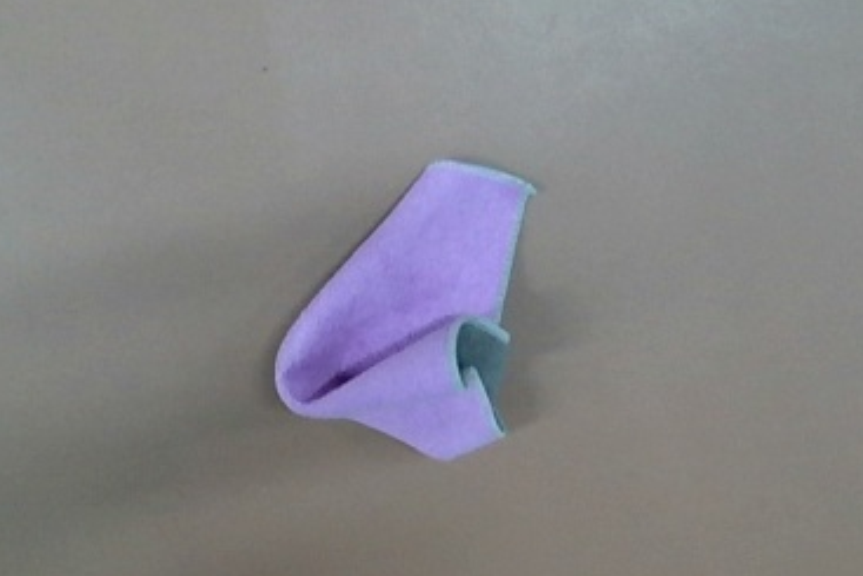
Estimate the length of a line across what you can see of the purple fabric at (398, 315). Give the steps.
True span: about 14.0 cm
Edge pixels: (384, 432), (416, 180)
Apparent span = sqrt((416 - 384)^2 + (432 - 180)^2) = 254 px
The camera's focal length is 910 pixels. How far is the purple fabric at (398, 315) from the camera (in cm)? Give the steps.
Distance = focal length * true span / apparent span = 910 * 14.0 / 254 = 50.2 cm
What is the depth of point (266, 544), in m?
0.551
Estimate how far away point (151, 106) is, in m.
0.501
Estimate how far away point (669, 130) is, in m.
0.499
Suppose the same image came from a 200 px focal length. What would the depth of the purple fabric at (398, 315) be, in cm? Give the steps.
Distance = focal length * true span / apparent span = 200 * 14.0 / 254 = 11.0 cm
